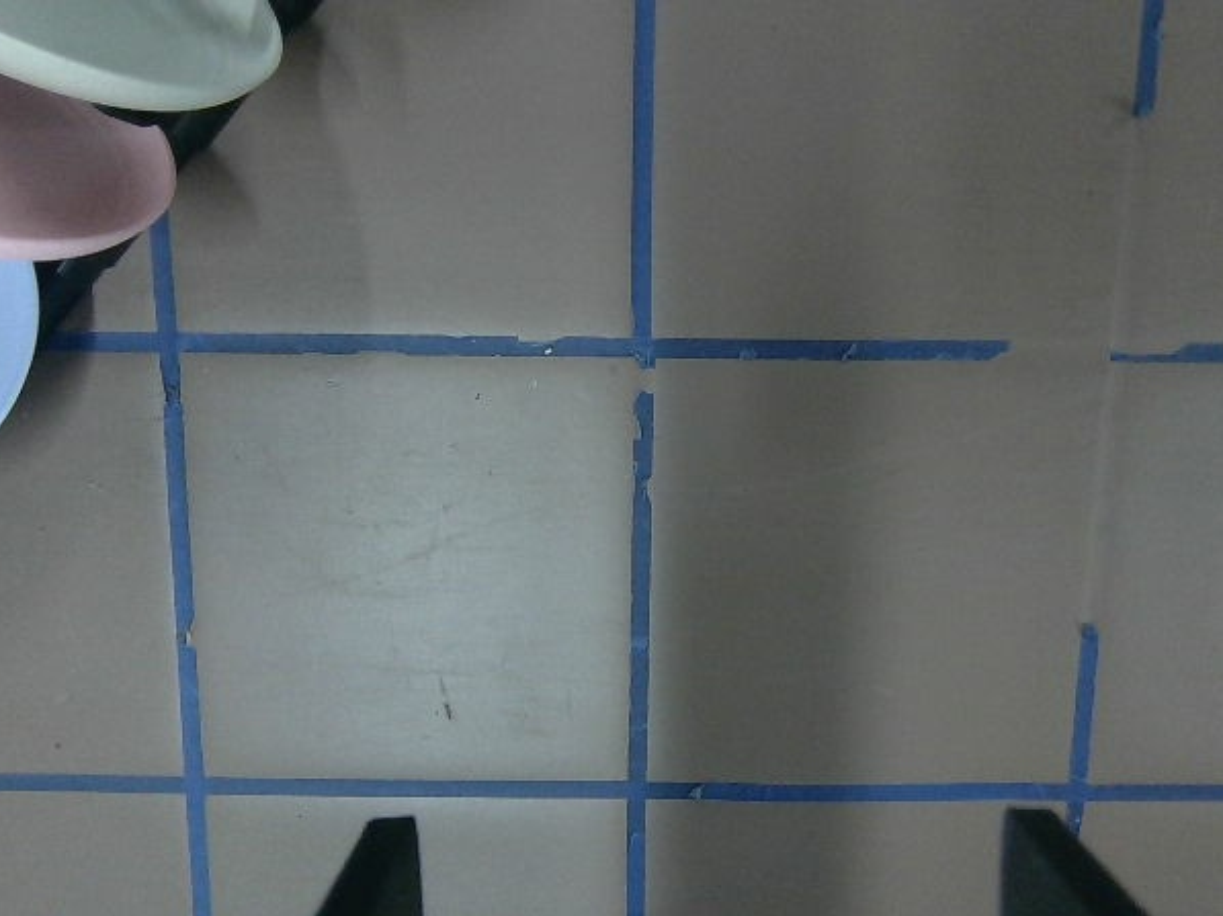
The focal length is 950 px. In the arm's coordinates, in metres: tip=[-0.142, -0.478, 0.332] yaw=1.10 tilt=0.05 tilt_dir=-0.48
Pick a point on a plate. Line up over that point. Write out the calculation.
Plate: at (169, 56)
Where the gripper would land: (652, 505)
Gap right in the image ≈ -0.169 m
Gap up in the image ≈ 0.181 m
Image right, in the arm's axes = (cos(yaw), sin(yaw)) = (cos(1.10), sin(1.10)) = (0.454, 0.891)
Image up, in the arm's axes = (-sin(yaw), cos(yaw)) = (-0.891, 0.454)
Move = gap right × image right + gap up × image up = -0.169 × (0.454, 0.891) + 0.181 × (-0.891, 0.454) = (-0.238, -0.068) m
Goal = tip + move = (-0.142, -0.478) + (-0.238, -0.068) = (-0.380, -0.546) m
Distance to move = √((-0.238)² + (-0.068)²) = 0.248 m
Lined up to begin with (within 0.02 m)? 0.248 ≥ 0.02, so no
